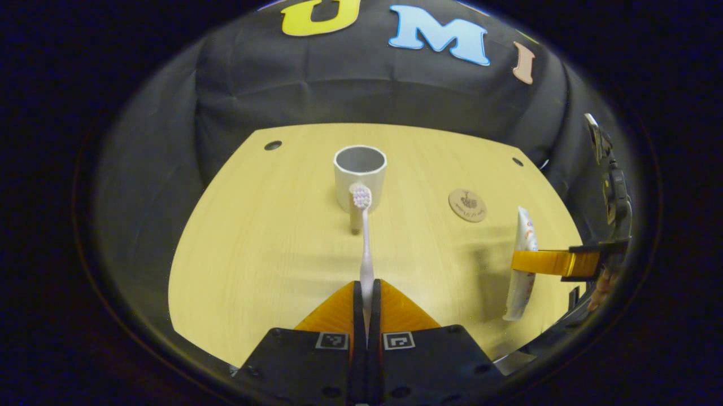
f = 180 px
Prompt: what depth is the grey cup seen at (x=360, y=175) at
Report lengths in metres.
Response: The depth is 0.254 m.

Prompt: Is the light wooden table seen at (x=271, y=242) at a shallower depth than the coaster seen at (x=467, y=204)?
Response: yep

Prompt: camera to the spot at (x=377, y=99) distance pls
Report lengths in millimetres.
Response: Somewhere near 556 mm.

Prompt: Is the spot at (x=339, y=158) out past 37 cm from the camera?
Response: nope

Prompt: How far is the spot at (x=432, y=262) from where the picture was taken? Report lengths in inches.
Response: 10.3 in or so.

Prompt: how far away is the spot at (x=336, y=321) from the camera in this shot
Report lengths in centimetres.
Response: Close to 8.1 cm.

